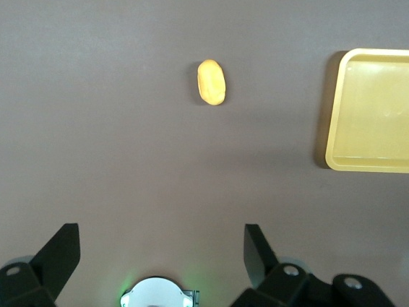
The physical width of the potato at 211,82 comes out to 5.5 cm.
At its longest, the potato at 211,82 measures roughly 9.1 cm.
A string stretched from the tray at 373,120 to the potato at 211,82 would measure 37.6 cm.
